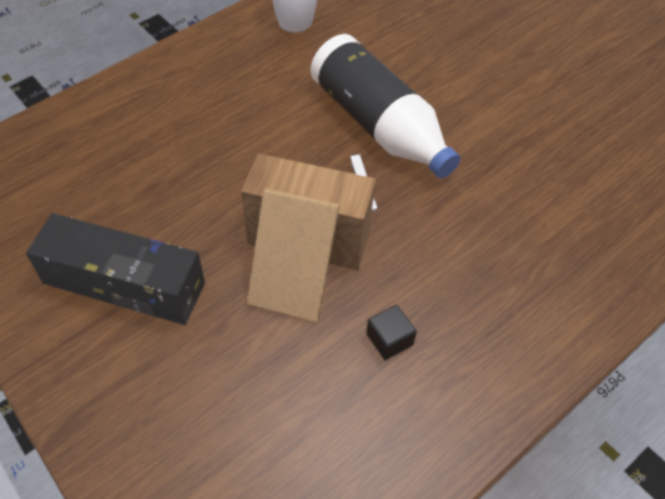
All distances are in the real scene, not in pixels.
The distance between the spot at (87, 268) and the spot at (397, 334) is 27.5cm.
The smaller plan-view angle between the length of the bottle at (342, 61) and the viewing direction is 38°.
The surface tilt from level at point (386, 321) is 0°.
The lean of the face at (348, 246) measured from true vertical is 0°.
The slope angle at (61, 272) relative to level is 90°.
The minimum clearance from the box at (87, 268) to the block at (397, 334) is 15.8cm.
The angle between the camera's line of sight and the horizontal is 56°.
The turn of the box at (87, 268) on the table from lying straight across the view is 16°.
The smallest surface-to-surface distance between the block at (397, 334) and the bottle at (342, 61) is 15.5cm.
